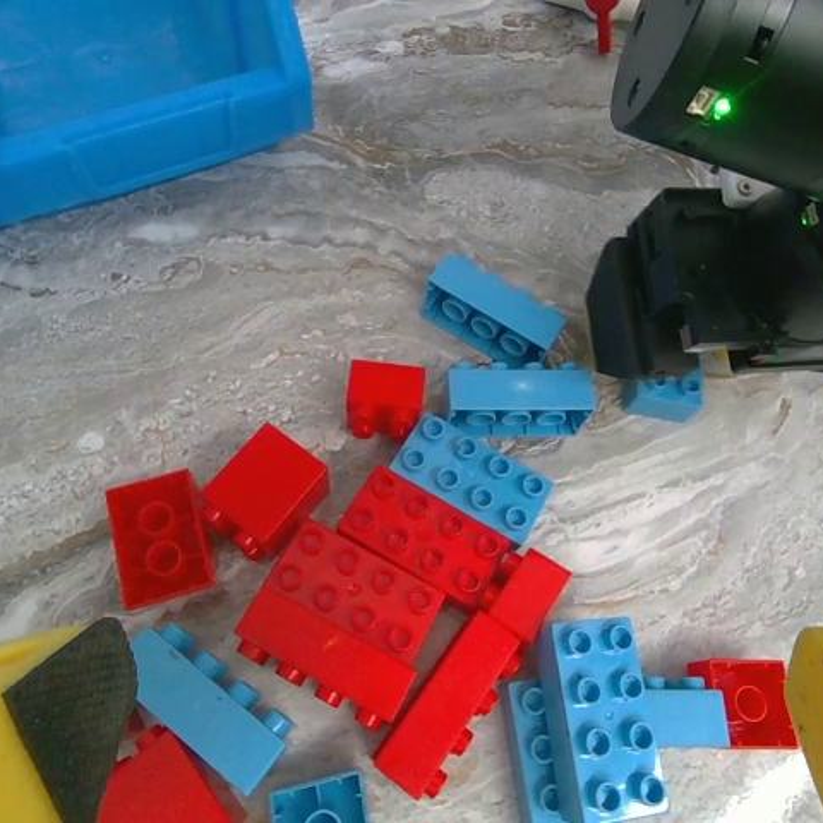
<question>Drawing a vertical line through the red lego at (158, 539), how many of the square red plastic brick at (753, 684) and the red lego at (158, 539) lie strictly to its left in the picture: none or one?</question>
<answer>none</answer>
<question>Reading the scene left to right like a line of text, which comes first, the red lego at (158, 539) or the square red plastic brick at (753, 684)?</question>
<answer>the red lego</answer>
